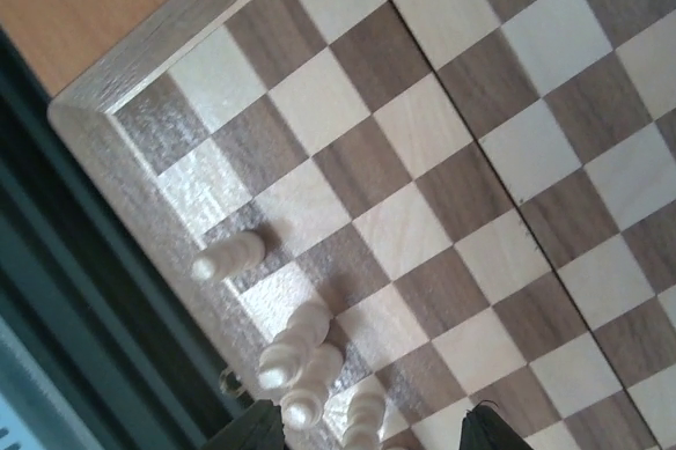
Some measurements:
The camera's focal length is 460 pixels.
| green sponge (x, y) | not in frame |
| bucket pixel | not in frame |
